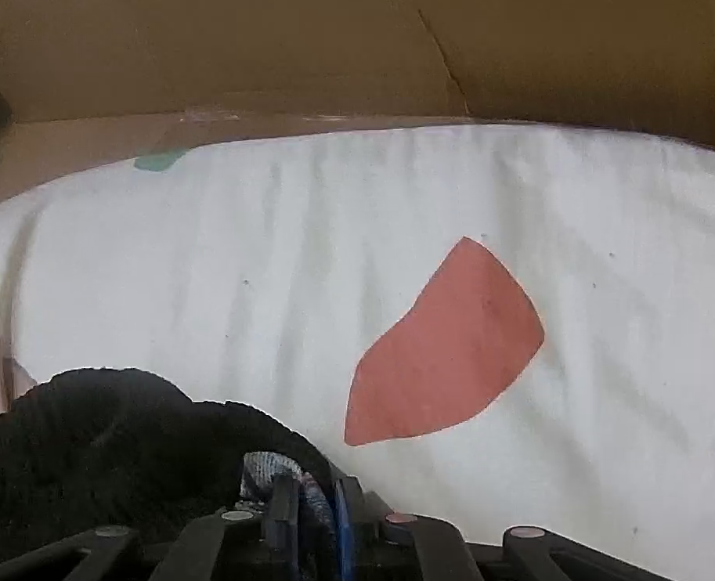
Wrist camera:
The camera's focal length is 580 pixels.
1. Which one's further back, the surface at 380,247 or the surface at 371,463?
surface at 380,247
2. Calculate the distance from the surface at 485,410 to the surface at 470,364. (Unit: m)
0.017
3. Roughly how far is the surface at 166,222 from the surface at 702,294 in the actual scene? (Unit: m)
0.244
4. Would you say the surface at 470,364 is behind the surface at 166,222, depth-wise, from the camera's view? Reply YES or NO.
NO
